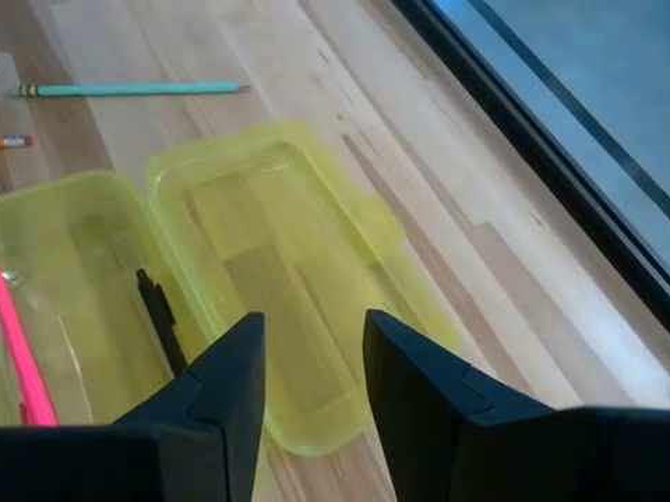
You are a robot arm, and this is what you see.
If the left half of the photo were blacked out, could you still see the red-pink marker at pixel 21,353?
no
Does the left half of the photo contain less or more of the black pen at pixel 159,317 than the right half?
more
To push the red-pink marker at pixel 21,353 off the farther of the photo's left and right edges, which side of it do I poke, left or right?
left
